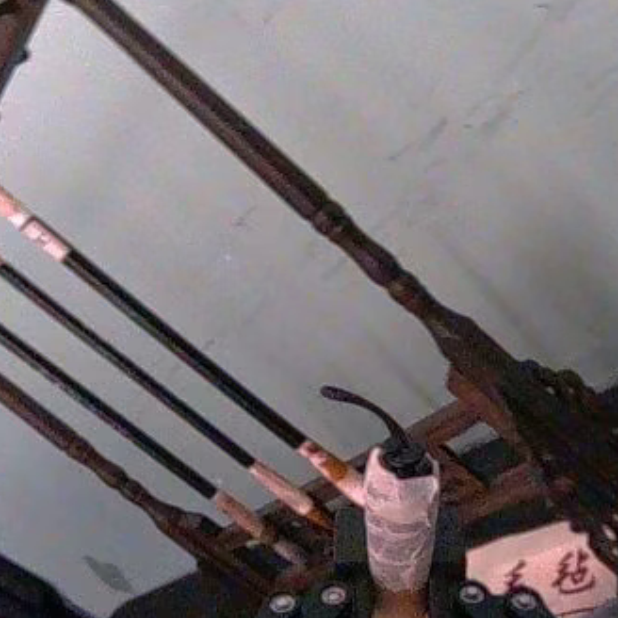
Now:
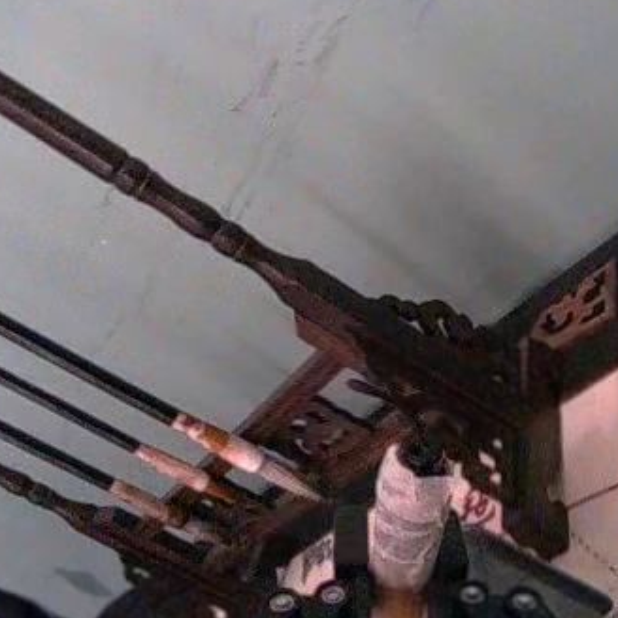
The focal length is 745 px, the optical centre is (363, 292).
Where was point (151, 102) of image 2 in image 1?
[313, 139]
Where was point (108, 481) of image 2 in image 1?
[211, 490]
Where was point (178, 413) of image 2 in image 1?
[305, 438]
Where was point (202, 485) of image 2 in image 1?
[306, 509]
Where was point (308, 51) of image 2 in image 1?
[478, 117]
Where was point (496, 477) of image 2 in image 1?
[616, 550]
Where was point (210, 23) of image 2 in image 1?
[390, 77]
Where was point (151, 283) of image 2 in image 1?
[264, 303]
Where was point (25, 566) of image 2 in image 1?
[56, 550]
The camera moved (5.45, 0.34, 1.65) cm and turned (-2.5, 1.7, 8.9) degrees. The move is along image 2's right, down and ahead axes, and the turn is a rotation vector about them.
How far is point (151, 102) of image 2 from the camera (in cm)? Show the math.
Match in image 1: (313, 139)
Lens distortion: small
With the camera's turn undone = (313, 139) rotated by (2.5, -1.7, -8.9) degrees = (264, 116)
Parallax in x = 264 - 151 = 113 px
Pixels from centre = 264 - 363 = -99 px
Depth = (focal length * move right - pixels from centre * move ahead) / parallax = (745 * 5.45 - (-99) * 1.65) / 113 = (4060.25 - (-163.35)) / 113 = 4223.6 / 113 = 37.4 cm
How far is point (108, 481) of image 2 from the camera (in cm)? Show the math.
Match in image 1: (211, 490)
Lens distortion: small
With the camera's turn undone = (211, 490) rotated by (2.5, -1.7, -8.9) degrees = (220, 479)
Parallax in x = 220 - 108 = 112 px
Pixels from centre = 220 - 363 = -143 px
Depth = (focal length * move right - pixels from centre * move ahead) / parallax = (745 * 5.45 - (-143) * 1.65) / 112 = (4060.25 - (-235.95)) / 112 = 4296.2 / 112 = 38.4 cm
